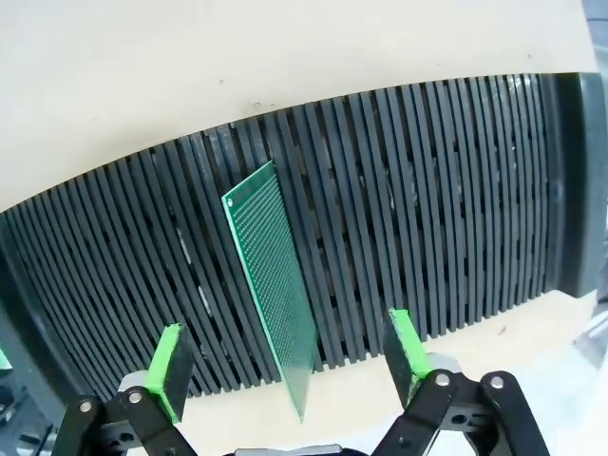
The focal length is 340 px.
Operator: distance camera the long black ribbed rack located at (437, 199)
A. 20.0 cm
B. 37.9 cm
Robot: A. 20.0 cm
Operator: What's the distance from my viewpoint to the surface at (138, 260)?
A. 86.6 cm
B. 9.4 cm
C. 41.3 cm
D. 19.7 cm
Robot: D. 19.7 cm
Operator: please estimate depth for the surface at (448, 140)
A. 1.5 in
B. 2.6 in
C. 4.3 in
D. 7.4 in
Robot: D. 7.4 in
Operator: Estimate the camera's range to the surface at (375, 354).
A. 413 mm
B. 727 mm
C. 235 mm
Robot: C. 235 mm
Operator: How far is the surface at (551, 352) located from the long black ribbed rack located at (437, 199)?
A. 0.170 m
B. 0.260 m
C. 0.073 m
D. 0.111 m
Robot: B. 0.260 m
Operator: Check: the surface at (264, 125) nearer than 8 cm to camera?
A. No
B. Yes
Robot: A. No
